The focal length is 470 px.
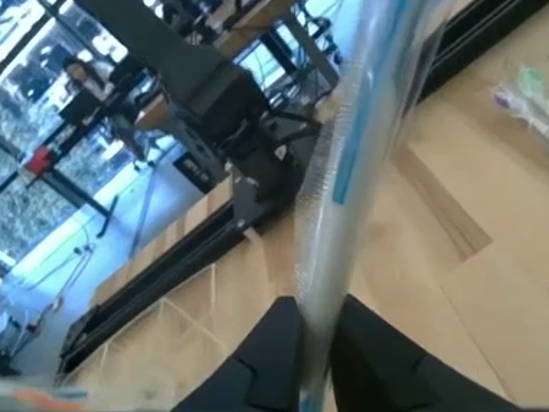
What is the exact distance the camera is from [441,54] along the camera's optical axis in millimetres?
475

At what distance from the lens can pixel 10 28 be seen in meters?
3.86

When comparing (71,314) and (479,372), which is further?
(71,314)

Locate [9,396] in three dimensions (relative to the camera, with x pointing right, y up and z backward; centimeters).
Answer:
(-19.6, -14.1, -33.5)

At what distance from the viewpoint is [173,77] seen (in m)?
0.45

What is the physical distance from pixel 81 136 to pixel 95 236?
0.90 meters

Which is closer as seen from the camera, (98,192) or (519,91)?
(519,91)

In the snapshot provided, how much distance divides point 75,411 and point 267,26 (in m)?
1.50

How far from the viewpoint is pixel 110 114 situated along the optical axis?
12.723 feet

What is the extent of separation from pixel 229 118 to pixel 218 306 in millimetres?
188

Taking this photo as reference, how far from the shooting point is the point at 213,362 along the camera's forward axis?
411mm

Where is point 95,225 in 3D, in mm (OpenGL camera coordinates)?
(-1693, -187, -4403)

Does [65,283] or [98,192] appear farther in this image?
[98,192]

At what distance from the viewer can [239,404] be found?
0.06 m

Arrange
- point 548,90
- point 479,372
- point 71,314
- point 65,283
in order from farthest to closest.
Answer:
point 65,283
point 71,314
point 548,90
point 479,372

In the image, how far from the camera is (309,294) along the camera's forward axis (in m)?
0.09

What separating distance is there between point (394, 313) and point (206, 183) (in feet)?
7.17

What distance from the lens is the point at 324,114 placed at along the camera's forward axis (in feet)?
1.94

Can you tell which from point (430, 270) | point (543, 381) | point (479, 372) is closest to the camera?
point (543, 381)

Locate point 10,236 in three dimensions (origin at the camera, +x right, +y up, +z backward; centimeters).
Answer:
(-253.5, -29.9, -444.3)

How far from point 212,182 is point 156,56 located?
199.6 cm

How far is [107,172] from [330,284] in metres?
4.38

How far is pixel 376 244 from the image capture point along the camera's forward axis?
373 mm
